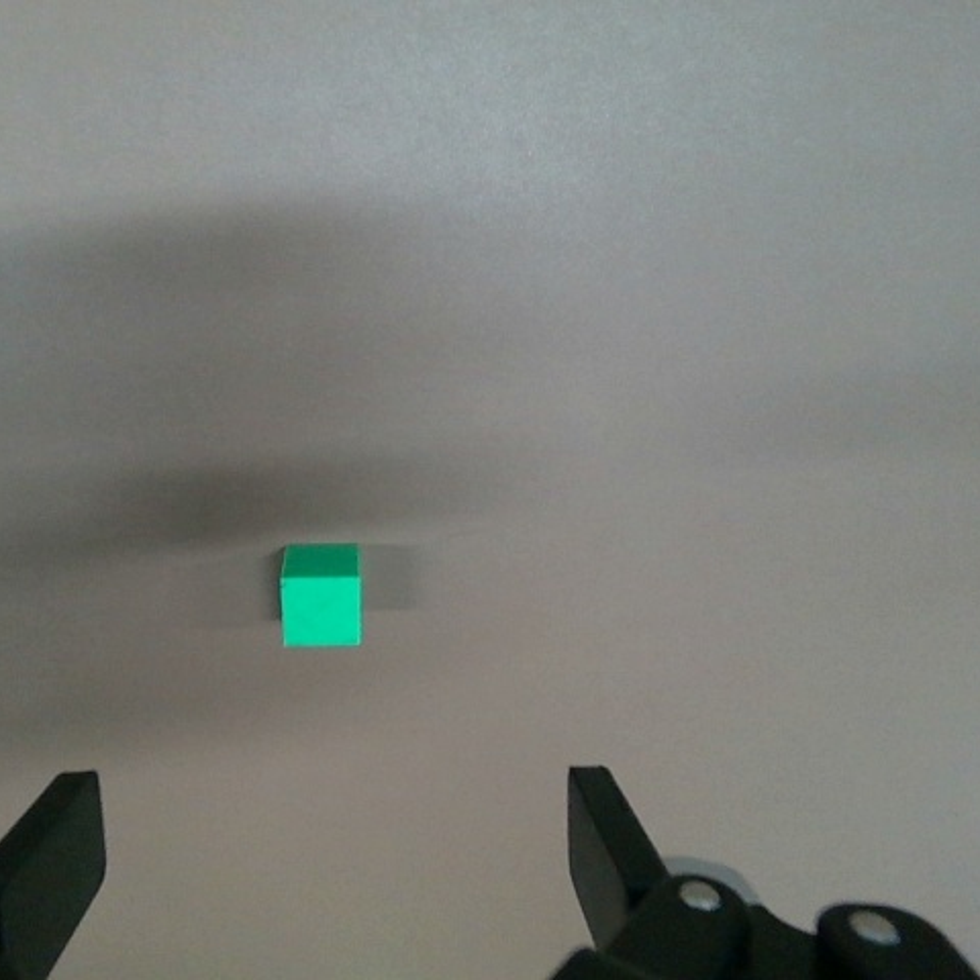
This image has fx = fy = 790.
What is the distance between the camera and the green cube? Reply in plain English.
Roughly 0.35 metres.
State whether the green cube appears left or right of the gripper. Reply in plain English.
Pretty sure it's left.
